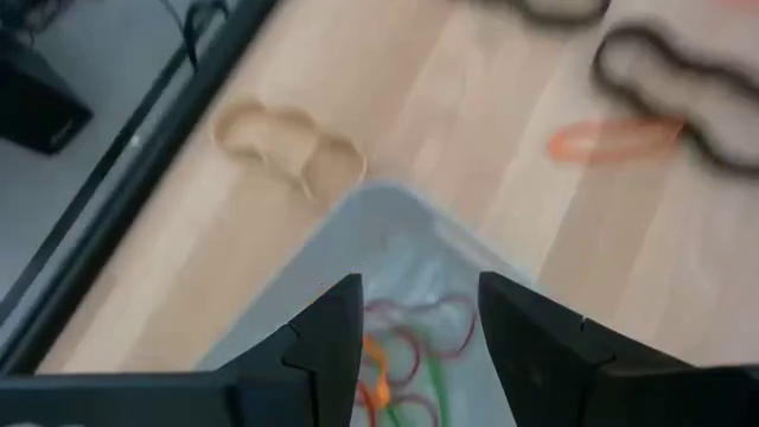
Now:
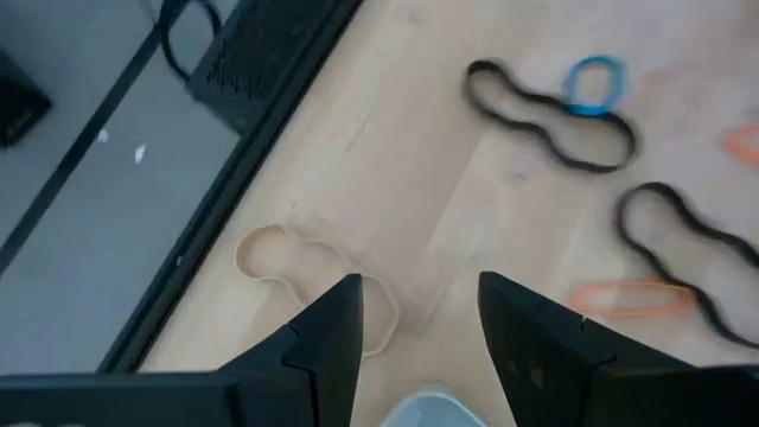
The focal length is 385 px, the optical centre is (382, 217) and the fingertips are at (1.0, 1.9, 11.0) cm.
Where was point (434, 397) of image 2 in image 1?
[382, 188]
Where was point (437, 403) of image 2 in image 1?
[386, 193]
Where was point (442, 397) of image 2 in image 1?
[391, 187]
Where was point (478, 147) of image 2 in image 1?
[450, 19]
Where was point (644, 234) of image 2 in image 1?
[625, 77]
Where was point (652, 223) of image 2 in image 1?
[634, 66]
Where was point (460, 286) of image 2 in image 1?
[432, 144]
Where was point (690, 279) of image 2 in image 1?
[678, 114]
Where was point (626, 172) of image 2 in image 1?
[604, 23]
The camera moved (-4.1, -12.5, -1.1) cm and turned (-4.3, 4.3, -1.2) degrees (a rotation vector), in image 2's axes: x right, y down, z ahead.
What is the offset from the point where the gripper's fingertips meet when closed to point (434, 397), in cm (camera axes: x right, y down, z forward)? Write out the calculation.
Same point in image 1: (382, 188)
Lens distortion: small
Corrected for the turn = (382, 188) rotated by (4.3, -4.3, 1.2) degrees = (354, 158)
Shift in y = 158 − 397 = -239 px
Pixels from centre = 158 − 217 = -59 px
Depth = (focal length × move down − pixels from centre × move ahead) / shift = (385 × (-12.5) − (-59) × (-1.1)) / (-239) = (-4812.5 − 64.9) / (-239) = -4877.4 / (-239) = 20.4 cm
Right of the camera = (x − centre x) × depth / focal length = (434 − 382) × 20.4 / 385 = 2.8 cm
Down from the camera = (y − centre y) × depth / focal length = (397 − 217) × 20.4 / 385 = 9.5 cm
From the fingertips = (right, down, depth) − fingertips = (2.8, 9.5, 20.4) − (1.0, 1.9, 11.0) = (1.8, 7.6, 9.4) cm
Would the fingertips close on that exact spot? no
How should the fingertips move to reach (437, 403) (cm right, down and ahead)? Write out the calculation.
Same point in image 1: (386, 193)
Lens distortion: small
Corrected for the turn = (386, 193) rotated by (4.3, -4.3, 1.2) degrees = (358, 163)
Shift in y = 163 − 403 = -240 px
Pixels from centre = 163 − 217 = -54 px
Depth = (focal length × move down − pixels from centre × move ahead) / shift = (385 × (-12.5) − (-54) × (-1.1)) / (-240) = (-4812.5 − 59.4) / (-240) = -4871.9 / (-240) = 20.3 cm
Right of the camera = (x − centre x) × depth / focal length = (437 − 382) × 20.3 / 385 = 2.9 cm
Down from the camera = (y − centre y) × depth / focal length = (403 − 217) × 20.3 / 385 = 9.8 cm
From the fingertips = (right, down, depth) − fingertips = (2.9, 9.8, 20.3) − (1.0, 1.9, 11.0) = (1.9, 7.9, 9.3) cm
Would the fingertips close on that exact spot? no
